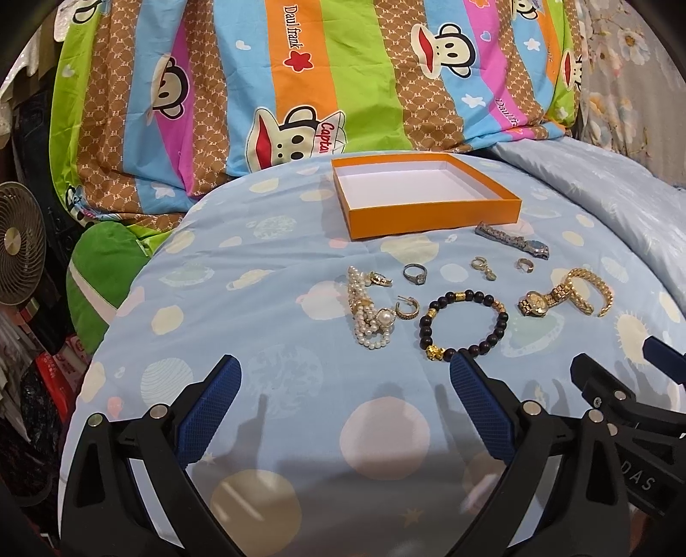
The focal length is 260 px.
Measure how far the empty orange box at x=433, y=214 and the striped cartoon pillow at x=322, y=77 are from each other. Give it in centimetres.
Somewhere around 45.7 centimeters.
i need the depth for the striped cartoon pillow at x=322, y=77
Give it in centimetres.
Roughly 46.0 centimeters.
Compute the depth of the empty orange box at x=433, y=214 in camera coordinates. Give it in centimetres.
24.7 centimeters.
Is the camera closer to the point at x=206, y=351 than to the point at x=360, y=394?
nope
